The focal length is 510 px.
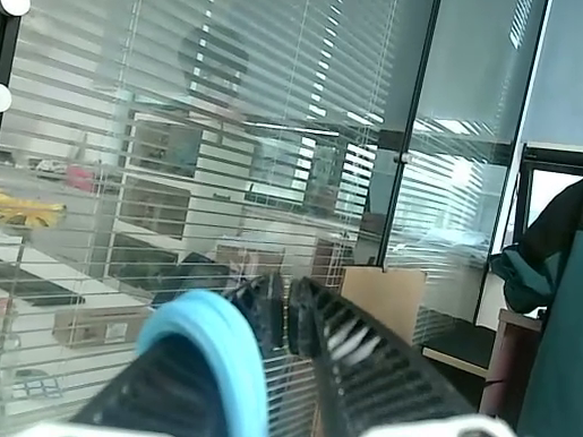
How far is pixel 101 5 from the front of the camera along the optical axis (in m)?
0.728

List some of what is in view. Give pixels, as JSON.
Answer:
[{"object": "blue strap", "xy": [240, 367]}]

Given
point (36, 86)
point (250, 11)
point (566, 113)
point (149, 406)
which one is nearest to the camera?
point (149, 406)

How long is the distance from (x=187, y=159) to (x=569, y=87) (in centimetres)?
196.9

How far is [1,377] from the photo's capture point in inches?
28.56

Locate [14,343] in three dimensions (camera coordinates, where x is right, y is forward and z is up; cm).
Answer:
(-38.3, 72.9, -17.3)

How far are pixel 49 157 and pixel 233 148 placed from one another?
346 mm

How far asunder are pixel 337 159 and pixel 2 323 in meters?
0.774

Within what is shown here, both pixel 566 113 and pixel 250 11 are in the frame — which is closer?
pixel 250 11

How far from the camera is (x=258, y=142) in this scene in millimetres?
1023

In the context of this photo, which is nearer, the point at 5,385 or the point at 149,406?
the point at 149,406

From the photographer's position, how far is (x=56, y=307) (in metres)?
0.766

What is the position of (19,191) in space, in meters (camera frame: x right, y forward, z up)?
(-0.360, 0.696, 0.035)

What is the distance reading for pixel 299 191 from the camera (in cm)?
115.1

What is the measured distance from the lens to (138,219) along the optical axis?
0.844 meters

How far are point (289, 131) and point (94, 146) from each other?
438mm

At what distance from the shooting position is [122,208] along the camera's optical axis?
32.23 inches

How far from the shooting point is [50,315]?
76.2 centimetres
